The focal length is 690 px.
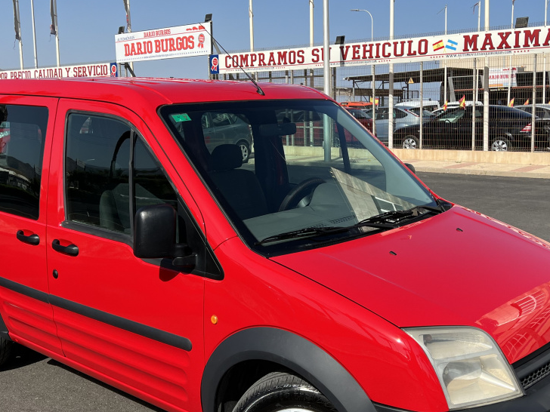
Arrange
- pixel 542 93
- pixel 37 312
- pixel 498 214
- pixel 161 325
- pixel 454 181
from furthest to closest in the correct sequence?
pixel 542 93, pixel 454 181, pixel 498 214, pixel 37 312, pixel 161 325

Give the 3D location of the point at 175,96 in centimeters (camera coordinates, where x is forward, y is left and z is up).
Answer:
(338, 48, 53)

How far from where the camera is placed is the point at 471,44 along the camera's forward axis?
1921 centimetres

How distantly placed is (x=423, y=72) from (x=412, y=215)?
60.3ft

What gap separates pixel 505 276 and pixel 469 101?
60.3ft

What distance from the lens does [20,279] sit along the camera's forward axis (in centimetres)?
399

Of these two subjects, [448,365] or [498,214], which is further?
[498,214]

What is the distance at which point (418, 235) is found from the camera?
319cm

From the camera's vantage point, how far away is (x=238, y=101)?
357 centimetres

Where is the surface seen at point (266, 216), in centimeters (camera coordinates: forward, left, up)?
(312, 4, -5)

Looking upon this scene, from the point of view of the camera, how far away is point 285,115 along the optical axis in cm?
376

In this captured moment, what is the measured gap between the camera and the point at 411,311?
2.46 meters

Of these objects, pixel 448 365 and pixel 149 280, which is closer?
pixel 448 365

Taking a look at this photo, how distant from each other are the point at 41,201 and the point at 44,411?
4.05 feet

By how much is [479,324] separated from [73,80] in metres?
2.53

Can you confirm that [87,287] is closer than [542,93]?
Yes

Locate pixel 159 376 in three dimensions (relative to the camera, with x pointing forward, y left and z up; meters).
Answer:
(3.27, 0.54, -0.81)

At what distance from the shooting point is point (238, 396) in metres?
3.02

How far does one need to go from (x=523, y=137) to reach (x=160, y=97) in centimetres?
1721

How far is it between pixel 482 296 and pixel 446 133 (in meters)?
18.5

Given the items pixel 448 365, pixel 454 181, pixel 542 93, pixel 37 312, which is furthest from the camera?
pixel 542 93

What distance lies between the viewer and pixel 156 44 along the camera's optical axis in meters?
27.0

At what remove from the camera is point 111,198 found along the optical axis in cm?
339
